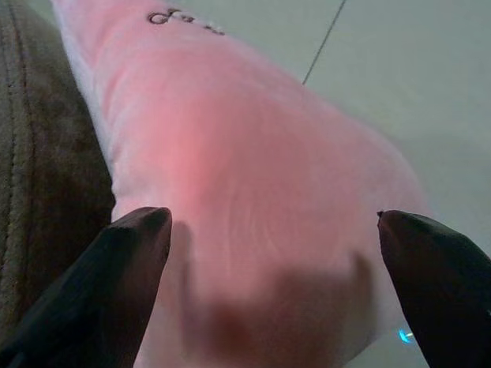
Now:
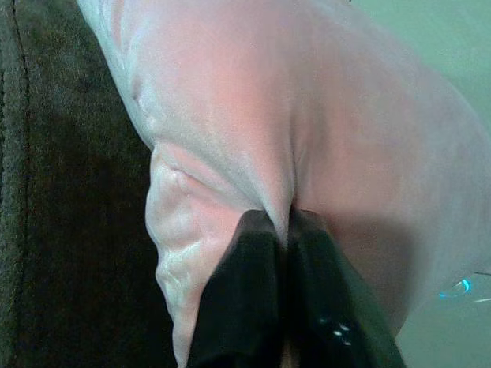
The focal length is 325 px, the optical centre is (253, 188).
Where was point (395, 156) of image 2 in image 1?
[344, 220]
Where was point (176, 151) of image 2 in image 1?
moved
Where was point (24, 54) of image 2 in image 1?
[32, 121]
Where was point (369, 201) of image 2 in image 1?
[323, 256]
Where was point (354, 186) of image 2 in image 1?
[311, 244]
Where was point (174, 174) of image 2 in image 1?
moved
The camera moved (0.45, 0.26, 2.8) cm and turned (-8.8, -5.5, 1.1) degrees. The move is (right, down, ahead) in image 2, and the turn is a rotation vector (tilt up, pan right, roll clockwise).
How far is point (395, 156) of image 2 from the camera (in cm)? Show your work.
In image 1: (344, 220)
Lens distortion: small
Corrected for the turn = (344, 220) rotated by (8.8, 5.5, -1.1) degrees = (379, 168)
Disparity in x = 379 - 395 = -16 px
Pixels from centre = 379 - 253 = 126 px
Depth = (focal length * move right - pixels from centre * move ahead) / disparity = (325 * 0.45 - 126 * 2.8) / (-16) = (146.25 - 352.8) / (-16) = -206.55 / (-16) = 12.9 cm
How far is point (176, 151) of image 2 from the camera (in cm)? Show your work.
In image 1: it moved, so can't triangulate
Depth by eye: about 11.7 cm
